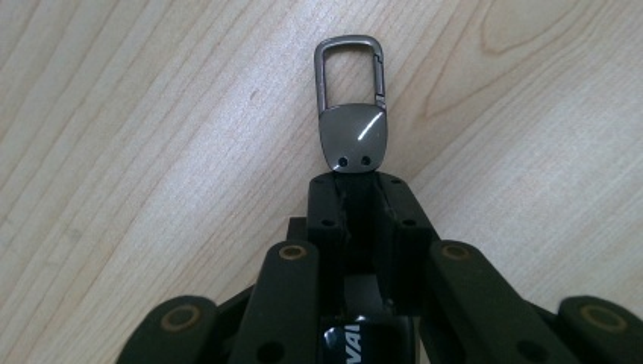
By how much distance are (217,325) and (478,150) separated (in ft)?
0.32

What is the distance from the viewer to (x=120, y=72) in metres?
0.11

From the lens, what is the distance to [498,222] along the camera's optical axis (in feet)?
0.39

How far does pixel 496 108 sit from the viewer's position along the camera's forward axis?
0.363 ft

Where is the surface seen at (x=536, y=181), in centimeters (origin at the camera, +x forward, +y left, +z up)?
(11.5, -7.6, 0.0)

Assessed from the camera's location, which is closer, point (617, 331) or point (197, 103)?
point (617, 331)

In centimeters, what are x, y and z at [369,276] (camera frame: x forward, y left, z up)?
(9.3, -1.3, -2.7)

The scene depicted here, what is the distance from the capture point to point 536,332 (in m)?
0.05

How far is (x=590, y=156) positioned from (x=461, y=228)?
0.05 m

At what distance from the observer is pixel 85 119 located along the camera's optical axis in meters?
0.12

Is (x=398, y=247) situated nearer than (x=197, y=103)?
Yes

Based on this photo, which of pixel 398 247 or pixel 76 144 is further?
pixel 76 144

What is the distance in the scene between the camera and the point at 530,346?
0.05 m

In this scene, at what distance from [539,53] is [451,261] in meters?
0.08

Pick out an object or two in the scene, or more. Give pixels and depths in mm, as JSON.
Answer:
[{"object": "dark metal carabiner keychain clip", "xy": [349, 106], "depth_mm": 89}]

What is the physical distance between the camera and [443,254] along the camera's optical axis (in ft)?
0.23

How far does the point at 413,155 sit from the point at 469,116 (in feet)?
0.07

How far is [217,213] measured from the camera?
4.74 inches
